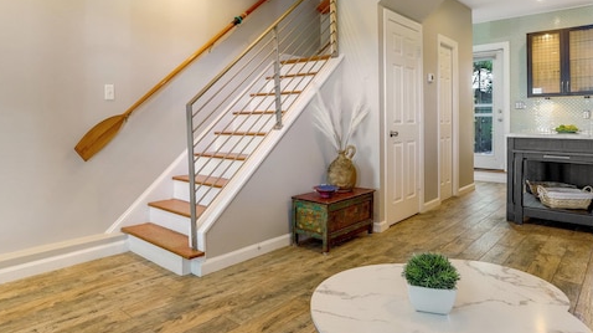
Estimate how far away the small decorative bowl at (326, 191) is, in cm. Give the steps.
Edges: (314, 189), (337, 190)
Actual size ≈ 19.5 cm
Apparent size = √((337 - 314)² + (190 - 189)²) = 23 px
Focal length ≈ 390 px
Depth = focal length · actual size / apparent size = 390 · 19.5 / 23 = 330.7 cm
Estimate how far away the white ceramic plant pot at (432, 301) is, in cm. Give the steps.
Edges: (408, 297), (455, 300)
Actual size ≈ 15.1 cm
Apparent size = √((455 - 408)² + (300 - 297)²) = 47 px
Depth = focal length · actual size / apparent size = 390 · 15.1 / 47 = 125.3 cm
